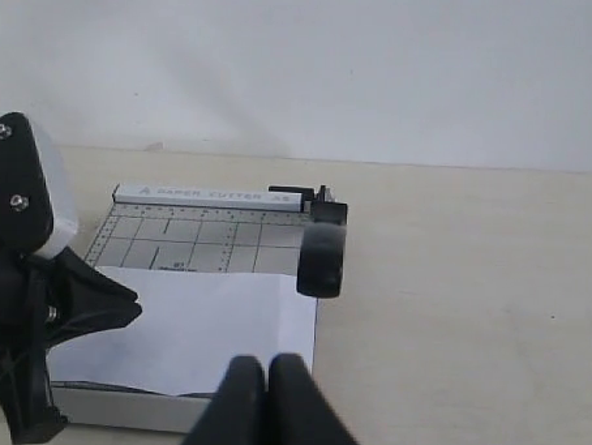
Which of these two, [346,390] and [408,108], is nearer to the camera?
[346,390]

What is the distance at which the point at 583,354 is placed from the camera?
1.564ft

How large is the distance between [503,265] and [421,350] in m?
0.130

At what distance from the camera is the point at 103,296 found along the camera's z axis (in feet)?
1.240

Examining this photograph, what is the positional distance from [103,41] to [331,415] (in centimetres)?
62.3

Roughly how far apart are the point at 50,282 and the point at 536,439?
311mm

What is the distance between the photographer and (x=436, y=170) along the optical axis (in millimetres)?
683

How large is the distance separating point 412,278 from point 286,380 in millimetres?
448

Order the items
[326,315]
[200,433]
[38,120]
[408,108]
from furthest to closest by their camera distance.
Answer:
[38,120] → [408,108] → [326,315] → [200,433]

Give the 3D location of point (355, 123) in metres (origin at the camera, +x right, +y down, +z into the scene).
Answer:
(0.061, -0.103, 0.673)

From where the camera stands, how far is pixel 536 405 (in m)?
0.440

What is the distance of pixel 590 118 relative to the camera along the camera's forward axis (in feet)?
2.114

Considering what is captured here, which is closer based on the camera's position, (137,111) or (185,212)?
(185,212)

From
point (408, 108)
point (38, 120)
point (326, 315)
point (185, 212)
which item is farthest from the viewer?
point (38, 120)

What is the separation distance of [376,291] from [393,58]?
238 millimetres

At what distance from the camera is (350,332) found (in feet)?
1.603

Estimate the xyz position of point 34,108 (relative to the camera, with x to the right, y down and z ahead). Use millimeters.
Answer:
(-288, -125, 701)

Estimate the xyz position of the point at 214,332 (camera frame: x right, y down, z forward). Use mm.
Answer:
(-55, 74, 433)

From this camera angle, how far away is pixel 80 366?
408mm

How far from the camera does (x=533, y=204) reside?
24.96 inches

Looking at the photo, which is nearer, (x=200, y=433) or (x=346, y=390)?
(x=200, y=433)

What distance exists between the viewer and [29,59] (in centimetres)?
66.5

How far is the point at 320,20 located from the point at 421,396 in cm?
35.7
